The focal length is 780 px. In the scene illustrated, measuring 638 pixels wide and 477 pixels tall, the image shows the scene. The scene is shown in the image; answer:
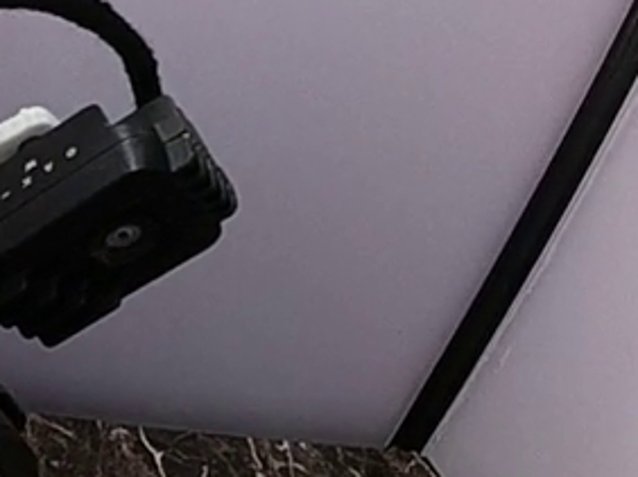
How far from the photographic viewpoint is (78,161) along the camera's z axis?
0.450 feet

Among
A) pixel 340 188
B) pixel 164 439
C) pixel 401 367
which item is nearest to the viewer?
pixel 164 439

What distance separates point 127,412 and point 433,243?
1.194ft

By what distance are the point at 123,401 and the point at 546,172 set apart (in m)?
0.515

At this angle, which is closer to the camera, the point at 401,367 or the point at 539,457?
the point at 539,457

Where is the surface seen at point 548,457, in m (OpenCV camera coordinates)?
(0.245, 0.227, 0.772)

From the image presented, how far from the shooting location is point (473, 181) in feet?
2.649

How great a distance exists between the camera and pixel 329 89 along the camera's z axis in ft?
2.242

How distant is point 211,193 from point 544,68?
2.289ft

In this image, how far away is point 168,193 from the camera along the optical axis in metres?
0.143

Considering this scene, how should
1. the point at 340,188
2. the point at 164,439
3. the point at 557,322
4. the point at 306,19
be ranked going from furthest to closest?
1. the point at 557,322
2. the point at 340,188
3. the point at 164,439
4. the point at 306,19

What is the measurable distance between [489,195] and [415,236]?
0.320 feet

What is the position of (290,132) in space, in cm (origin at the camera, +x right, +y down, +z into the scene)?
(-2.5, -9.5, 68.7)

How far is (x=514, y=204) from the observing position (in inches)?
33.43

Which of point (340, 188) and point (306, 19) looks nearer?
point (306, 19)

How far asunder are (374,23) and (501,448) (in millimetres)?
476

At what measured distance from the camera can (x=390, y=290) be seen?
827mm

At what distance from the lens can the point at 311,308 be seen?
0.791 metres

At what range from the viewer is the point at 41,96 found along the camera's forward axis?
1.882 feet

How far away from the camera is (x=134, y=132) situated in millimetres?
139

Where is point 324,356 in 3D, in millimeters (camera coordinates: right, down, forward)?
(6, 127, 829)

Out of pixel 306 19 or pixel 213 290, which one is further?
pixel 213 290

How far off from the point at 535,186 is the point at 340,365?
0.972 ft
